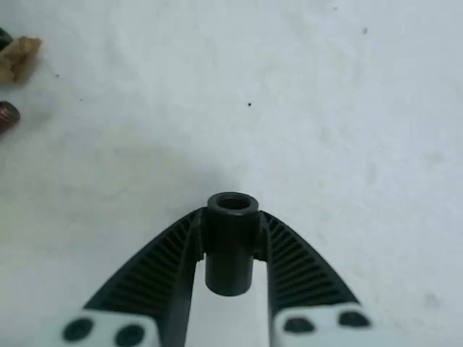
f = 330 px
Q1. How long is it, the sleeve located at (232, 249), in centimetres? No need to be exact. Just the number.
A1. 4

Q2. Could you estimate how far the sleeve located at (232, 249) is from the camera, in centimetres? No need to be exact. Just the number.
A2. 12

